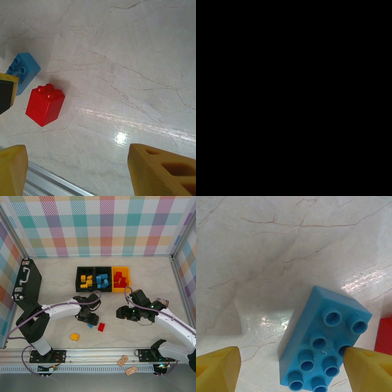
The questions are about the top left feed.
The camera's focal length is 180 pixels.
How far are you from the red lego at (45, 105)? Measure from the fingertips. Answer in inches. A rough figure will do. 5 in, roughly.
